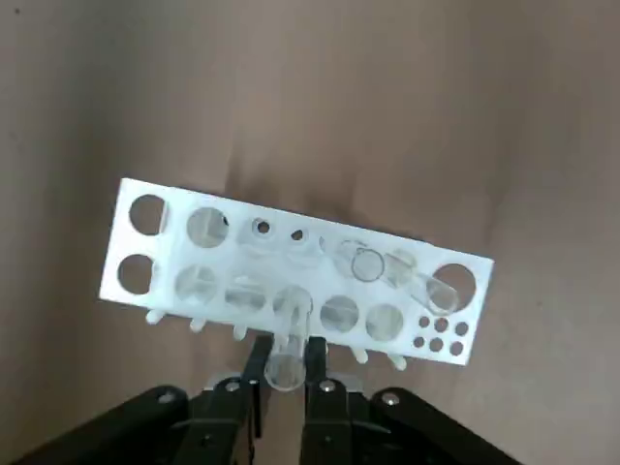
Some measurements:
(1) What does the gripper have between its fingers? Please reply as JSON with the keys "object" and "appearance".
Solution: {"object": "test tube", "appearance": "clear, transparent"}
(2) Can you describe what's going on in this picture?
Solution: A black robotic gripper reaches in from the bottom of the view, with a clear tube between its fingers. Beyond it, a white rack with round holes sits on a plain brownish surface, and there is more clear tubeware in the rack.
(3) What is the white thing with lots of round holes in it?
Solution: A test tube rack
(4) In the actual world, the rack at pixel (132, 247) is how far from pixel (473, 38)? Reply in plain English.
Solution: Roughly 12.0 in.
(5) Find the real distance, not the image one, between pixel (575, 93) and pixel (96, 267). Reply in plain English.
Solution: About 16.6 in apart.
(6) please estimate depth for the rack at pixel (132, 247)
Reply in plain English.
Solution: The camera is 7.7 in from the rack at pixel (132, 247).
